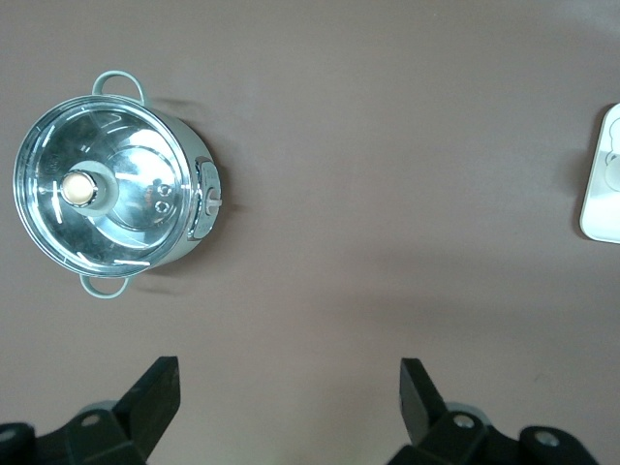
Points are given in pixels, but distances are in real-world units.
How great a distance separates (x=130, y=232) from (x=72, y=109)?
18.9 centimetres

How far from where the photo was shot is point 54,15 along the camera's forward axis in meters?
0.599

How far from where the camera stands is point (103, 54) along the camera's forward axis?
1.984 feet

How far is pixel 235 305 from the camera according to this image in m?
0.648

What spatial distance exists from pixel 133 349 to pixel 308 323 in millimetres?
316

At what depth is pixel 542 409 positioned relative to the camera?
65.5 centimetres

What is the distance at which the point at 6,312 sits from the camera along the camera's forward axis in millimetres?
660

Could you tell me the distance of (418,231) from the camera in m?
0.625

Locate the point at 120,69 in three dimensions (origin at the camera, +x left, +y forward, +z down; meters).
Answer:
(0.314, 0.606, -0.273)

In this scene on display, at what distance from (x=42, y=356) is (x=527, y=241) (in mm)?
871

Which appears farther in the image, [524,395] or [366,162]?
[524,395]

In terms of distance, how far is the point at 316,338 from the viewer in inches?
25.64

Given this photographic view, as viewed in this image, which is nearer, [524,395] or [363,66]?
[363,66]

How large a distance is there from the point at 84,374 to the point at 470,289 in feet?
2.288

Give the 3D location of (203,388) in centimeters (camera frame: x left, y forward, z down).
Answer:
(19.5, 66.8, 27.2)

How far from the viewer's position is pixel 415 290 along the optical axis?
636 mm

